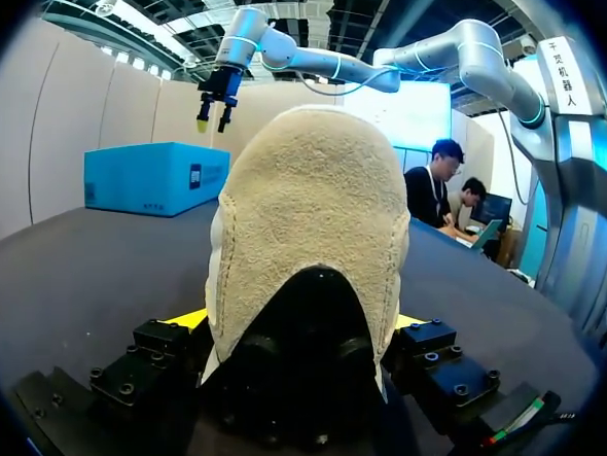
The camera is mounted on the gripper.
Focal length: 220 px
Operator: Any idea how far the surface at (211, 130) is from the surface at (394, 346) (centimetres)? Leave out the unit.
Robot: 293.7
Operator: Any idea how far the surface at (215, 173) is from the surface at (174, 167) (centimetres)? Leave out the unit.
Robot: 22.4
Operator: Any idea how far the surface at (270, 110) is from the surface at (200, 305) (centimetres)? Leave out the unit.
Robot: 251.0
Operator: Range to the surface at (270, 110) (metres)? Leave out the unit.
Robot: 2.209
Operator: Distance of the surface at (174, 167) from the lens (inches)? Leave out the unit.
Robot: 13.3
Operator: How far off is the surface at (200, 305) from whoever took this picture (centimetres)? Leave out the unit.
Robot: 14.6
